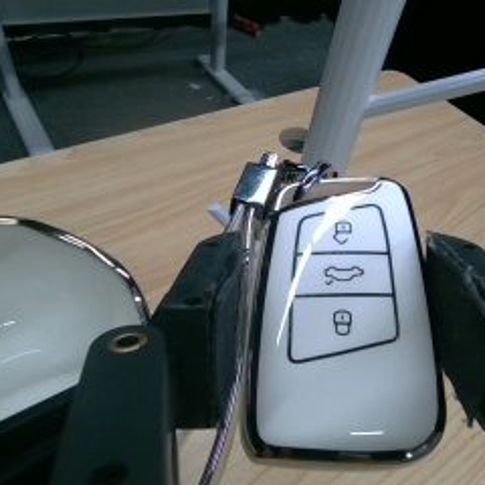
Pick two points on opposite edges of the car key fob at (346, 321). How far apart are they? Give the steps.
Real span ≈ 3.6 cm
Opposite edges: (253, 321), (427, 321)
Apparent span = 427 − 253 = 174 px
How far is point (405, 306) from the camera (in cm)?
9.3
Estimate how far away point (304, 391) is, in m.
0.084
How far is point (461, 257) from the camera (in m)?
0.089
